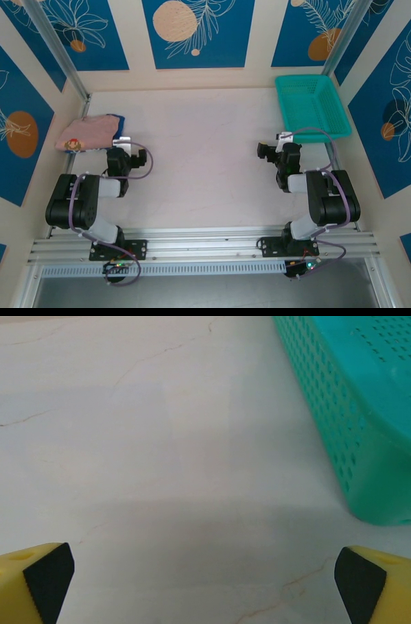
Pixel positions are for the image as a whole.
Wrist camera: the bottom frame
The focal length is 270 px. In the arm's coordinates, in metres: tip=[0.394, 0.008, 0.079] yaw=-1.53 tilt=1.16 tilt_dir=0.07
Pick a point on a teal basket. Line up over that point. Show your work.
Teal basket: at (338, 434)
Where the gripper would land: (212, 601)
Offset right in the image ≈ 0.079 m
Offset up in the image ≈ 0.083 m
Image right, in the arm's axes = (cos(yaw), sin(yaw)) = (cos(-1.53), sin(-1.53)) = (0.041, -0.999)
Image up, in the arm's axes = (-sin(yaw), cos(yaw)) = (0.999, 0.041)
Move = offset right × image right + offset up × image up = 0.079 × (0.041, -0.999) + 0.083 × (0.999, 0.041) = (0.086, -0.076) m
New position = tip + move = (0.394, 0.008) + (0.086, -0.076) = (0.480, -0.068) m
Distance to move = √(0.086² + (-0.076)²) = 0.115 m
Lined up before moving (within 0.02 m)? 0.115 ≥ 0.02, so no
